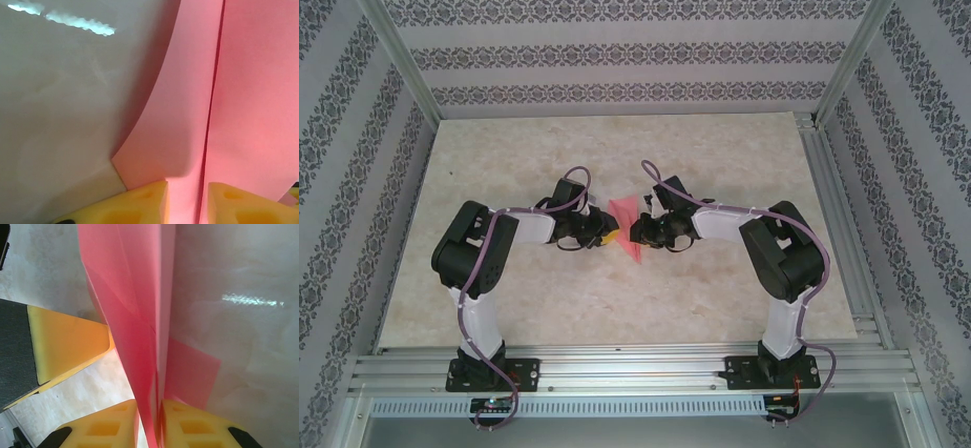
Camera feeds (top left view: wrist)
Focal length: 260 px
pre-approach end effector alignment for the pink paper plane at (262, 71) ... right 2.4 cm, up 4.3 cm
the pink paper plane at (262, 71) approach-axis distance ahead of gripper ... 1.1 cm
